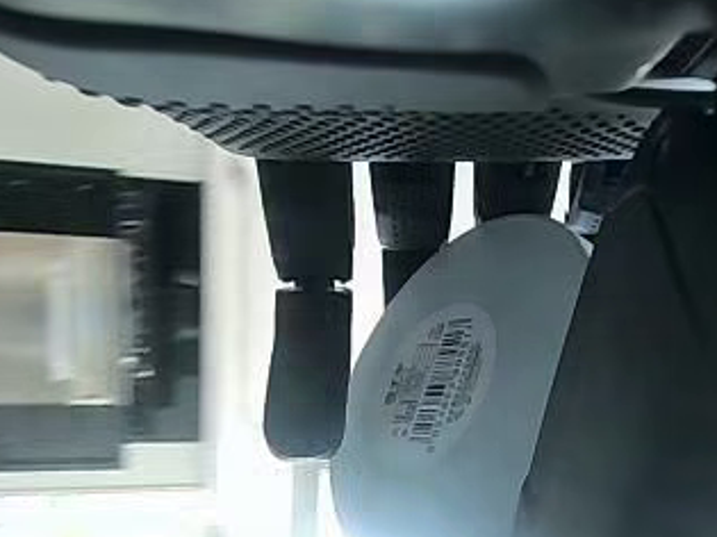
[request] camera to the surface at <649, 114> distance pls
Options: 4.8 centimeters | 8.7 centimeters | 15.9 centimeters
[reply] 8.7 centimeters
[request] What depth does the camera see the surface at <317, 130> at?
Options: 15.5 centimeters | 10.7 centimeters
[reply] 10.7 centimeters
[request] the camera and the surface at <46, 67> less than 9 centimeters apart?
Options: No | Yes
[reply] Yes
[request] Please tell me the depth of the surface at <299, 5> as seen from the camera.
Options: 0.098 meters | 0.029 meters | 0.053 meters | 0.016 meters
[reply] 0.053 meters
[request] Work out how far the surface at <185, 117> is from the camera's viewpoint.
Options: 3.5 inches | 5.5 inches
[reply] 3.5 inches
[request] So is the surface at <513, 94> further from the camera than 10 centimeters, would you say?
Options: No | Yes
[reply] No
